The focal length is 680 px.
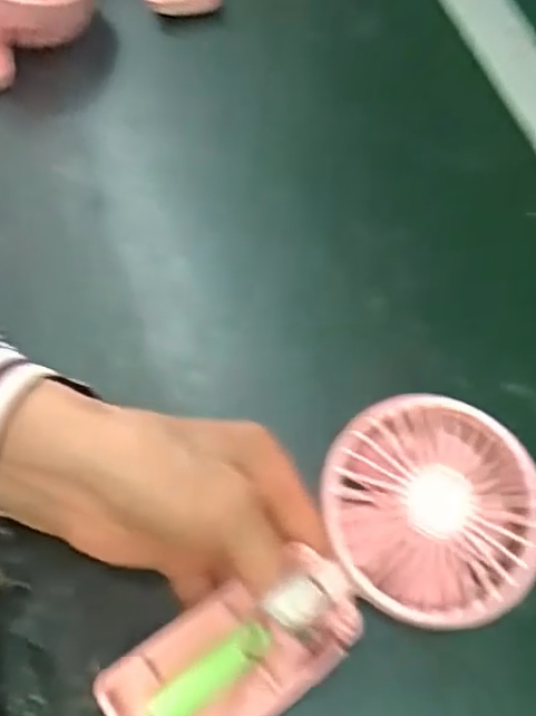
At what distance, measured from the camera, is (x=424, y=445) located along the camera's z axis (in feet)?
0.92

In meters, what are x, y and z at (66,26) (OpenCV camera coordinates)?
(-0.123, -0.205, 0.429)

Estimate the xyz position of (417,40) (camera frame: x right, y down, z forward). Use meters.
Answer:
(0.096, -0.202, 0.425)

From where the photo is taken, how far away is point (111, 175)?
0.41 m

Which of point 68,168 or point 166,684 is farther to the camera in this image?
point 68,168

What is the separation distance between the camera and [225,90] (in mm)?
451

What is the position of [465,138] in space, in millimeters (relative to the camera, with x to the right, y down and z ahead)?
(119, -131, 398)

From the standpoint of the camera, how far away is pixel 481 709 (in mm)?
281

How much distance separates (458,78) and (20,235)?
10.85 inches

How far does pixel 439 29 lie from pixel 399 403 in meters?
0.26

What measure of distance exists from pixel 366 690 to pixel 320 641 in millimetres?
39

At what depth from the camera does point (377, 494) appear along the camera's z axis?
0.889 ft

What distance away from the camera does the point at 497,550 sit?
0.26m

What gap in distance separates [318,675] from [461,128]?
12.26 inches

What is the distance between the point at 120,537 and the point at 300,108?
308mm

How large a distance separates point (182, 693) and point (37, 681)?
0.255ft

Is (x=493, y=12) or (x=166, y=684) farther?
(x=493, y=12)

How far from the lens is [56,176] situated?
1.326ft

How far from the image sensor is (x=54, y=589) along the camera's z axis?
0.31m

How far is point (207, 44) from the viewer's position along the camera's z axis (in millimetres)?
453
